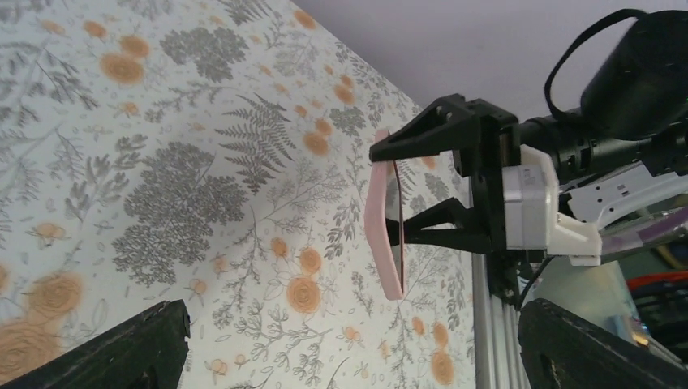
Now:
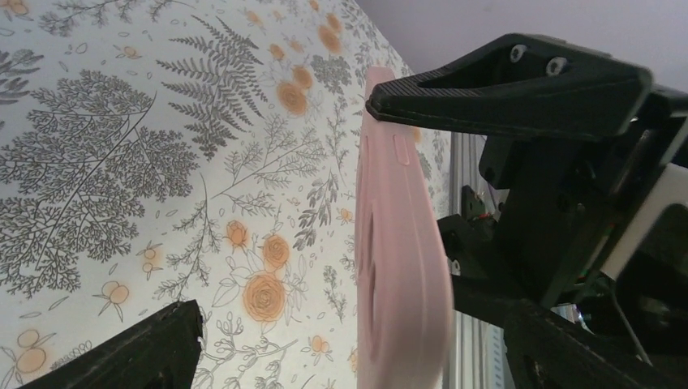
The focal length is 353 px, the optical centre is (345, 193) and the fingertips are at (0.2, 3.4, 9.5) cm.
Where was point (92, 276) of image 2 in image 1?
[183, 275]
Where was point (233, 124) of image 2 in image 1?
[270, 167]
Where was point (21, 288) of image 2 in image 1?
[143, 281]
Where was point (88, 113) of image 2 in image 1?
[174, 169]
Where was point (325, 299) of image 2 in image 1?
[354, 298]
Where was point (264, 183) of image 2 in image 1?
[297, 209]
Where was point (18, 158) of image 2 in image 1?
[137, 201]
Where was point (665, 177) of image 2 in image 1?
[522, 152]
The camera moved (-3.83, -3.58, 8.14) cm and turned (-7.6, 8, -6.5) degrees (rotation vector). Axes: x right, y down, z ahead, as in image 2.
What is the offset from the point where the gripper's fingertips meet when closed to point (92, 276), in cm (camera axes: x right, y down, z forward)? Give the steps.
Same point in image 1: (183, 275)
Lens distortion: small
Without the rotation = (183, 275) rotated by (7.6, -8, 6.5) degrees = (116, 209)
Disparity in y = 209 − 276 = -67 px
Pixels from centre = 209 − 193 = 16 px
Depth = (focal length × move down − pixels from centre × move ahead) ÷ disparity = (353 × (-3.58) − 16 × 8.14) ÷ (-67) = (-1263.74 − 130.24) ÷ (-67) = -1393.98 ÷ (-67) = 20.8 cm
Right of the camera ≈ -15.1 cm
Down from the camera ≈ 5.0 cm
Offset = (right, down, depth) − fingertips = (-15.1, 5.0, 20.8) − (0.2, 3.4, 9.5) = (-15.3, 1.6, 11.3) cm
If I closed now, would that point be between the fingertips? no
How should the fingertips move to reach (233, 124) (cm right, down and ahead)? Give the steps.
Same point in image 1: (270, 167)
Lens distortion: small, but there's too little parallax to triangulate reliably
Depth by eye ≈ 31.6 cm
Right of the camera = (x − centre x) × depth ÷ focal length = (233 − 345) × 31.6 ÷ 353 = -10.0 cm
Down from the camera = (y − centre y) × depth ÷ focal length = (124 − 193) × 31.6 ÷ 353 = -6.2 cm
Offset = (right, down, depth) − fingertips = (-10.0, -6.2, 31.6) − (0.2, 3.4, 9.5) = (-10.2, -9.6, 22.1) cm
If I closed now, would that point be between the fingertips? no
